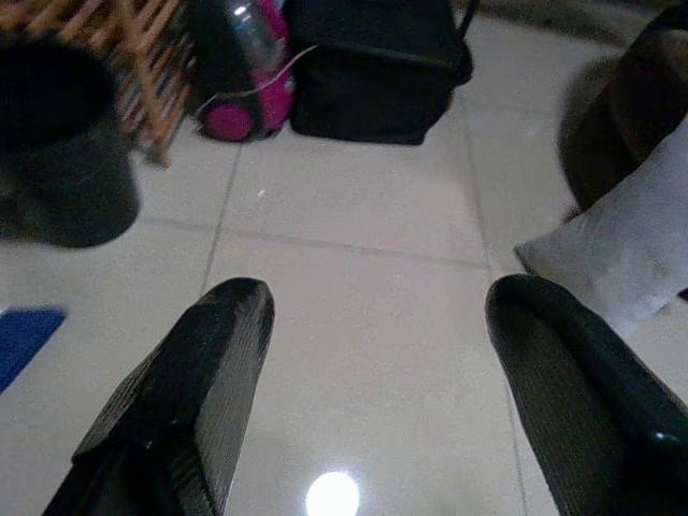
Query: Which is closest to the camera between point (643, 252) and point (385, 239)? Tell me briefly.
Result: Point (643, 252), it seems.
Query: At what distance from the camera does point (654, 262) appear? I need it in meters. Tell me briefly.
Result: Point (654, 262) sits about 0.735 m away.
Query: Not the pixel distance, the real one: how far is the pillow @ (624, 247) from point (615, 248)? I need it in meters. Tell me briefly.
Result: 0.013 m
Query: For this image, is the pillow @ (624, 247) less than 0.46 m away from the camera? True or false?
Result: False.
